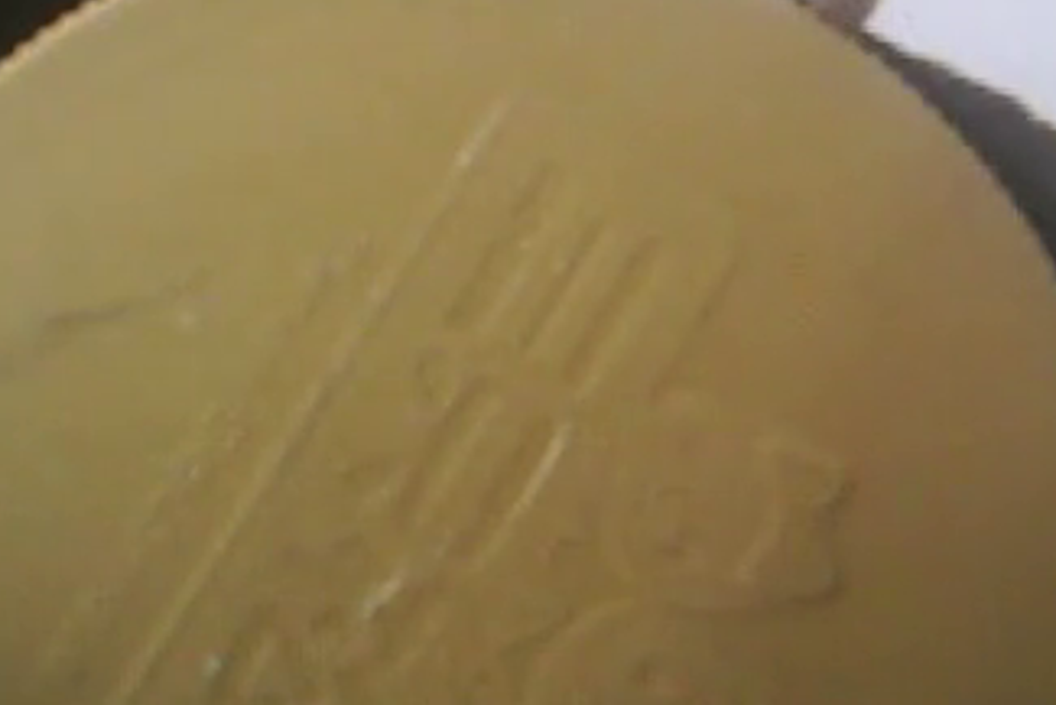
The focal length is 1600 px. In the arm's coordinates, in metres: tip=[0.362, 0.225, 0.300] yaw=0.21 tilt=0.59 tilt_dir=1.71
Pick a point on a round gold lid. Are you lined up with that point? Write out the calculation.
Round gold lid: at (696, 469)
Spot straight below the gripper: (375, 578)
Error right in the image ≈ 0.007 m
Error up in the image ≈ 0.010 m
Image right, in the arm's axes = (cos(yaw), sin(yaw)) = (cos(0.21), sin(0.21)) = (0.978, 0.208)
Image up, in the arm's axes = (-sin(yaw), cos(yaw)) = (-0.208, 0.978)
Move = error right × image right + error up × image up = 0.007 × (0.978, 0.208) + 0.010 × (-0.208, 0.978) = (0.005, 0.011) m
New position = tip + move = (0.362, 0.225) + (0.005, 0.011) = (0.367, 0.236) m
Distance to move = √(0.005² + 0.011²) = 0.012 m
Lined up (within 0.02 m)? 0.012 < 0.02, so yes
